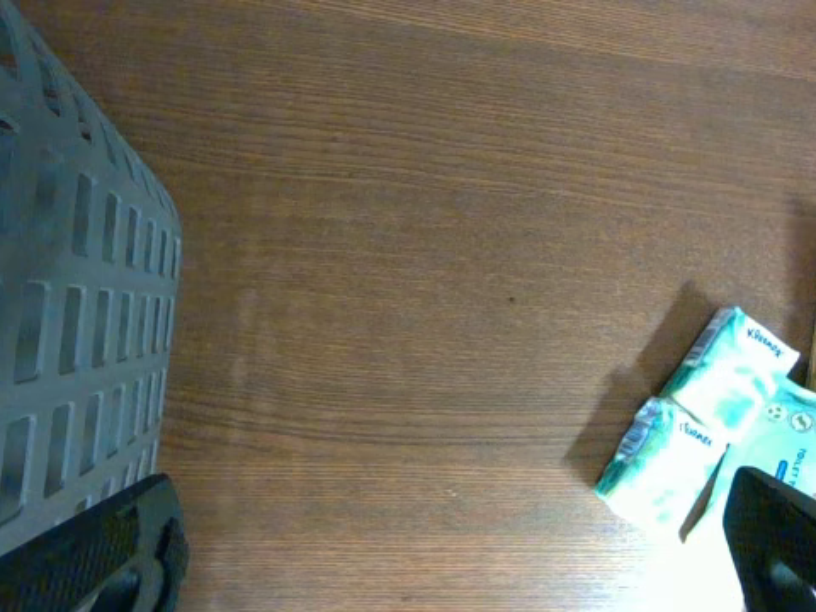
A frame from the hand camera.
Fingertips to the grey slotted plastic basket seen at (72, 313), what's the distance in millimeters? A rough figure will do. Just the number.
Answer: 155
